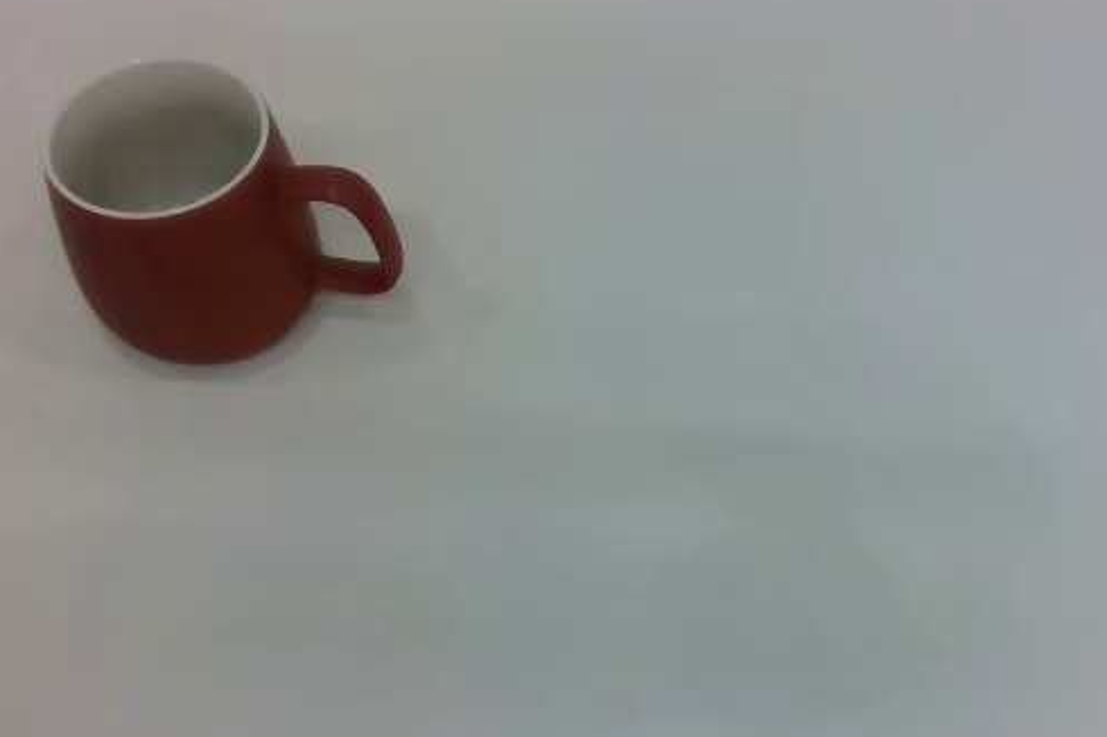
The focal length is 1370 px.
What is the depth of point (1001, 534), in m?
0.528
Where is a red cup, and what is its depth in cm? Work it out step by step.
Location: (172, 215)
Edge pixels: (144, 61), (277, 341)
Apparent size = sqrt((277 - 144)**2 + (341 - 61)**2) = 310 px
True size ~ 11.6 cm
Depth = focal length * true size / apparent size = 1370 * 11.6 / 310 = 51.3 cm
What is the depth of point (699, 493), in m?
0.533
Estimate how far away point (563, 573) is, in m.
0.515
